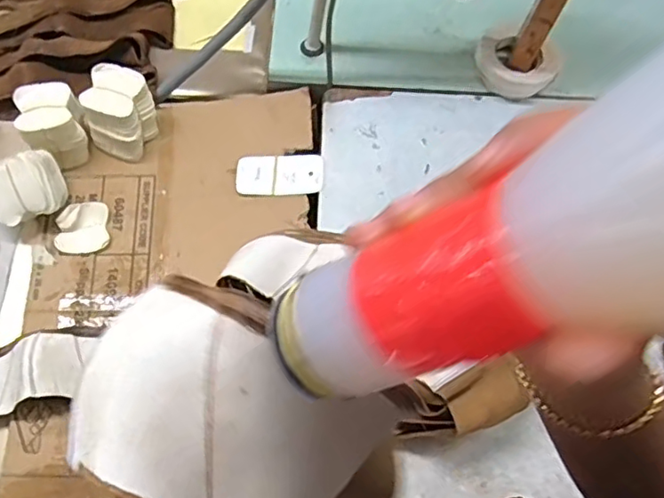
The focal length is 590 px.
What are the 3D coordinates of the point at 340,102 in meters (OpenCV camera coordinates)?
(0.005, -0.180, 0.760)

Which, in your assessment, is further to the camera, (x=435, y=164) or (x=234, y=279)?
(x=435, y=164)

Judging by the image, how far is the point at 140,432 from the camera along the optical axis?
0.666 ft

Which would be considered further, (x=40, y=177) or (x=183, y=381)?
(x=40, y=177)

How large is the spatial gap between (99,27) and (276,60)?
0.243m

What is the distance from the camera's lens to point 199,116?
75.5 centimetres

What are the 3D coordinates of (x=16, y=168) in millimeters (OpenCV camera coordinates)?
(-358, -92, 636)

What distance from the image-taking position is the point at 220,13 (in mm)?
825

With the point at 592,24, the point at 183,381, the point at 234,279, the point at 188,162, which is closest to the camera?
the point at 183,381

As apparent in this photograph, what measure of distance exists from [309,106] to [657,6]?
0.476 m

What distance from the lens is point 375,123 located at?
2.459 ft

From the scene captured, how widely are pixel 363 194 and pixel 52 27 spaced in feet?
1.533

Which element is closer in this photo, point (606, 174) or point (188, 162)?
point (606, 174)

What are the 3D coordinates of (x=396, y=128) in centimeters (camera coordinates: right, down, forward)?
(7.3, -14.4, 74.9)

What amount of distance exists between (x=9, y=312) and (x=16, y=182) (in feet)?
0.491

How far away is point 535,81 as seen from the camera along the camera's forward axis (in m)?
0.765

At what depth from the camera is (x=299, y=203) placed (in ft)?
2.306

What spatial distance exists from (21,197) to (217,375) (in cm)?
54.5

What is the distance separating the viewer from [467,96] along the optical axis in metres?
0.777

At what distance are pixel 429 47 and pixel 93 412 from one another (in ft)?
2.341

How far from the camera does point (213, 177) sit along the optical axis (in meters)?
0.720

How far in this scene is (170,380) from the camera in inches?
8.25

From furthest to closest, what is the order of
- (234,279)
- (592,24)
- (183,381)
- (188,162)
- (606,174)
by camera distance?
(592,24)
(188,162)
(234,279)
(183,381)
(606,174)
